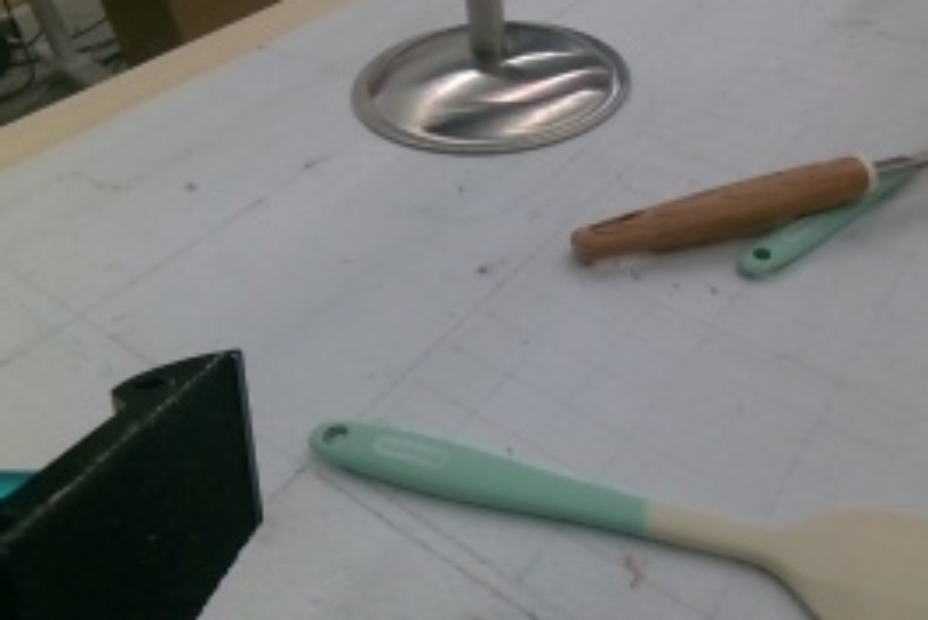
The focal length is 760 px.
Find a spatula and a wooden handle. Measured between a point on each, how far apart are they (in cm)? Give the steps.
Spatula: at (912, 583), depth: about 20.2 cm
Wooden handle: at (726, 211), depth: about 29.5 cm
Difference across the image: about 11.8 cm
Depth difference = 29.5 - 20.2 = 9.3 cm
Straight-line distance = sqrt(difference across the image^2 + depth difference^2) = sqrt(11.8^2 + 9.3^2) = 15.0 cm
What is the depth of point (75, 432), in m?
0.248
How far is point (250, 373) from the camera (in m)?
0.264
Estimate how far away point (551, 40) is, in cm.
43.1
